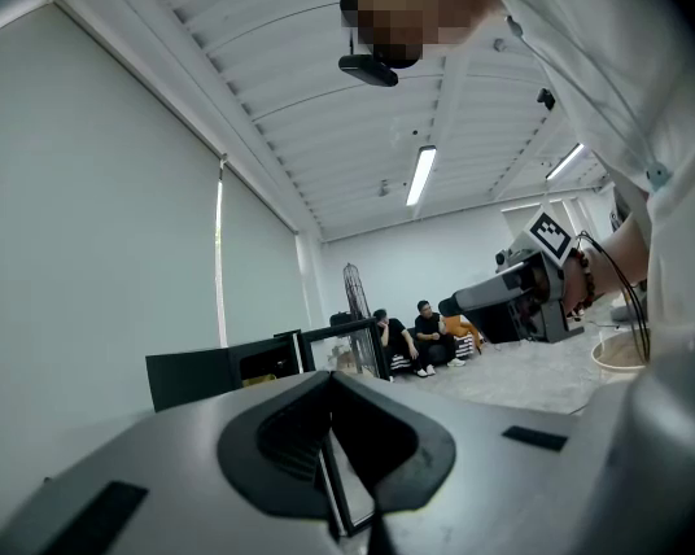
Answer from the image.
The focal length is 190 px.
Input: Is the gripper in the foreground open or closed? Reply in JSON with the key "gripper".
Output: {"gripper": "closed"}
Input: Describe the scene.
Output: A wrist-level view shows a large white room with a ribbed ceiling, strip lights and big pale blinds on the left. Two people in dark clothes sit near the far wall, while someone in white at the right holds a dark handheld device with a black-and-white square marker on it. Dark gripper jaws are in the foreground, with a black-framed object just beyond them.
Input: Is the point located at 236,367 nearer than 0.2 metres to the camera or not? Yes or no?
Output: no
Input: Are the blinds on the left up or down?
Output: The blinds are down.
